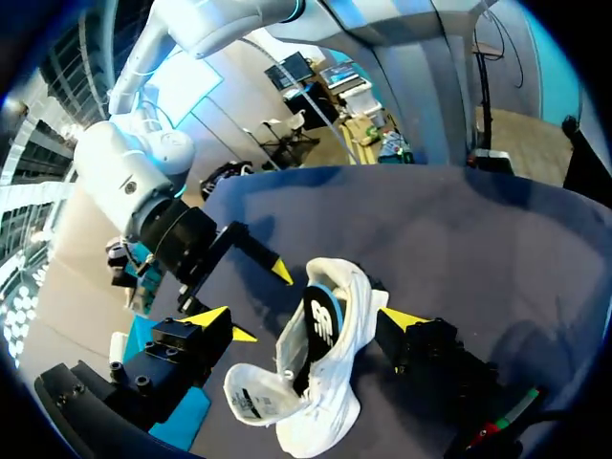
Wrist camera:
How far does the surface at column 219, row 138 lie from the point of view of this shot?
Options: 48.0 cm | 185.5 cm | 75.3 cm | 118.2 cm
185.5 cm
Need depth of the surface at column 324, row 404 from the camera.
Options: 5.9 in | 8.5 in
5.9 in
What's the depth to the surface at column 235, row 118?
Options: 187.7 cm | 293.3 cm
187.7 cm
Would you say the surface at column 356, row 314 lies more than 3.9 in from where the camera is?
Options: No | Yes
Yes
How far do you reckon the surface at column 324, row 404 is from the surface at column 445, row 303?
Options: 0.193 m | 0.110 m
0.193 m
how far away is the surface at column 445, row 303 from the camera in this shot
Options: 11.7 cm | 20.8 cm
20.8 cm
